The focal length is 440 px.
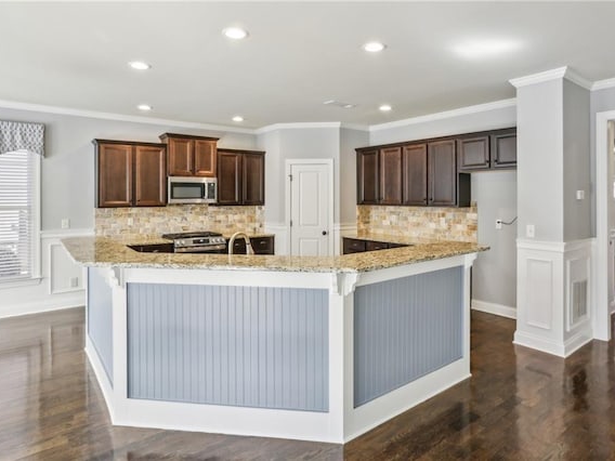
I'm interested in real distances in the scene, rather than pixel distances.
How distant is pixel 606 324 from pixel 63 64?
17.9ft

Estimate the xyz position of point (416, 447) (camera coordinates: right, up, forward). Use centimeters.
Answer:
(61, -121, 245)

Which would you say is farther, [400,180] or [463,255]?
[400,180]

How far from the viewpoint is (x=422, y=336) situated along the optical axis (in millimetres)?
3012

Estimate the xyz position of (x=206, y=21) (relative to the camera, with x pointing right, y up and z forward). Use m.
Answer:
(-0.64, 1.33, 2.78)

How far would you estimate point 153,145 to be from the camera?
5.71 m

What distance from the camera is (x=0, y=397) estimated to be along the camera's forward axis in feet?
9.98

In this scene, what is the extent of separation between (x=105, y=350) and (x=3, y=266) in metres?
2.92

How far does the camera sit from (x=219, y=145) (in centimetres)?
663

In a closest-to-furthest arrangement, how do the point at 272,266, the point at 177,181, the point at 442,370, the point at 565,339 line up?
the point at 272,266 < the point at 442,370 < the point at 565,339 < the point at 177,181

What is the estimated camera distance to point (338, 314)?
2466 millimetres

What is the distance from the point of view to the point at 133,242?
17.1 feet

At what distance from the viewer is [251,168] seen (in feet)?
21.5

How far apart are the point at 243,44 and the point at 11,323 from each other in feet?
13.3

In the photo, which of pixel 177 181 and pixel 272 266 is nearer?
pixel 272 266

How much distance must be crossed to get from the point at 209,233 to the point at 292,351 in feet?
12.5

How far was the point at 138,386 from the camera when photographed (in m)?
2.70

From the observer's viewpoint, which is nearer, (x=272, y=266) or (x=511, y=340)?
(x=272, y=266)

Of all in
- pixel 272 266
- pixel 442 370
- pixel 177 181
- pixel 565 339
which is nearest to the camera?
pixel 272 266

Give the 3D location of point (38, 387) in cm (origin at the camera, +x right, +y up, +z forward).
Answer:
(-198, -116, 321)

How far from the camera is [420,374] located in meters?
3.00

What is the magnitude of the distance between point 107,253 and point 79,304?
124 inches

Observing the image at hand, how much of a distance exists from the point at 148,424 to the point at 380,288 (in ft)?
5.37
